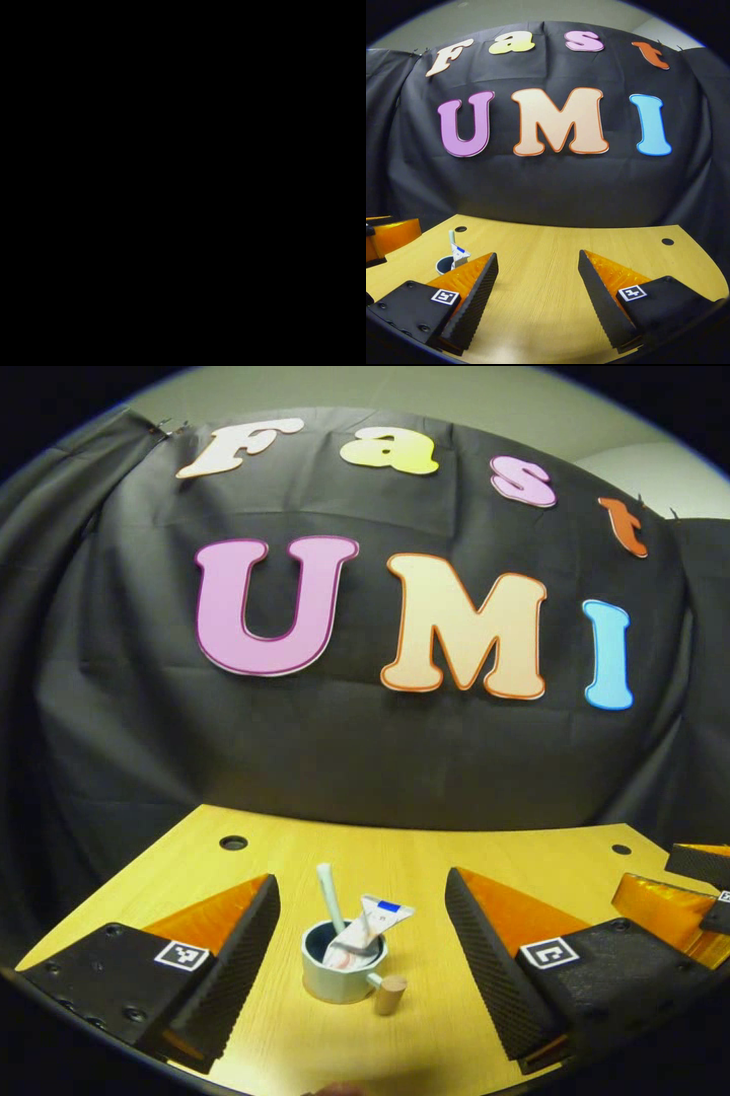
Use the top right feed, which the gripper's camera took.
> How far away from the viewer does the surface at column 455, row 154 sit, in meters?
The camera is separated from the surface at column 455, row 154 by 0.565 meters.
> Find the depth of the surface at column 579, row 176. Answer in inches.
In camera coordinates, the surface at column 579, row 176 has a depth of 22.5 inches.
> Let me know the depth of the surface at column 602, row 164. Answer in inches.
The range from the camera to the surface at column 602, row 164 is 21.7 inches.
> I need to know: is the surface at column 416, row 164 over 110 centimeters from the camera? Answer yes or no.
no
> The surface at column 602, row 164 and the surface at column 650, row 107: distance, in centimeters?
The surface at column 602, row 164 and the surface at column 650, row 107 are 35.7 centimeters apart.
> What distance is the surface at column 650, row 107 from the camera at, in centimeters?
From the lens, the surface at column 650, row 107 is about 49.1 centimeters away.
